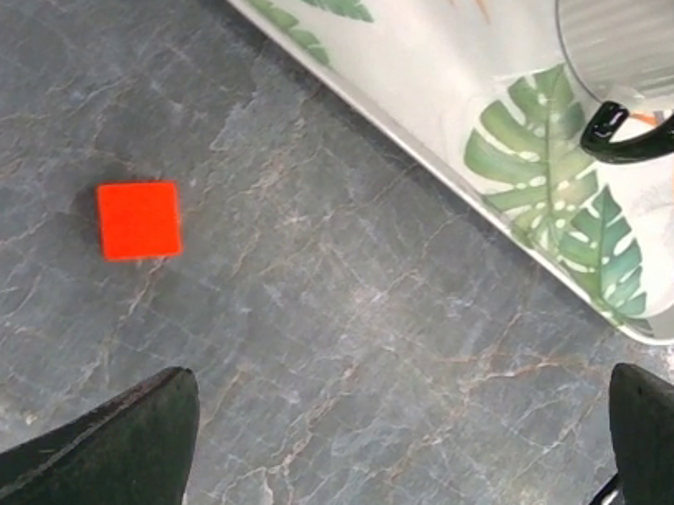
Prompt: Suppose you trimmed away the right half of the picture. Would most of the red square remain?
Response: yes

Prompt: If you had to point to where the red square isn't, would you point right or left of centre?
Response: right

